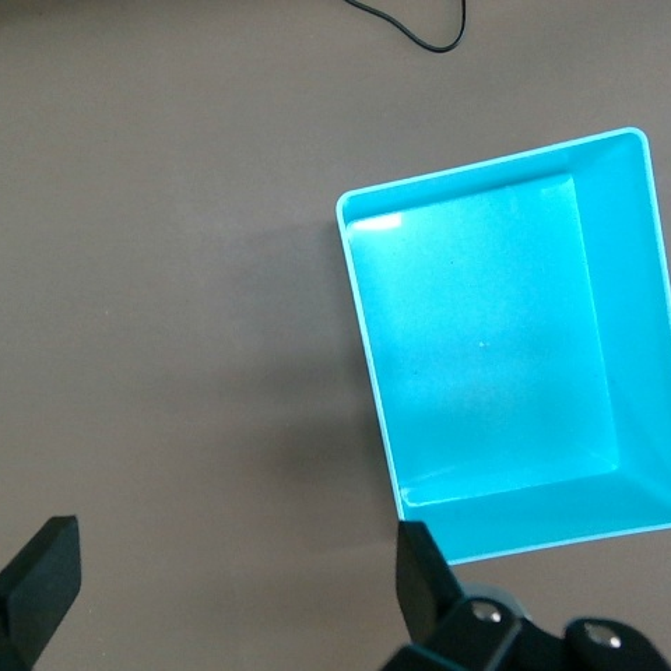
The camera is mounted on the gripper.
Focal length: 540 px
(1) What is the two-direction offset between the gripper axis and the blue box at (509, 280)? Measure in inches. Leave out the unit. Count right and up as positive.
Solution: (+9.3, +2.9)
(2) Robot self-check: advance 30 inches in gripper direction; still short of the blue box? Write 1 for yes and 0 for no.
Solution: 0
